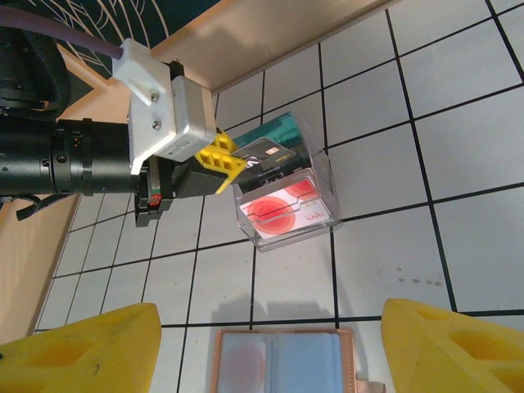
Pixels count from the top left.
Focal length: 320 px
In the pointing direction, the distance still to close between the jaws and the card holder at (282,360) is six inches.
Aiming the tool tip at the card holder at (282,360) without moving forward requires one inch to the right and eight inches down.
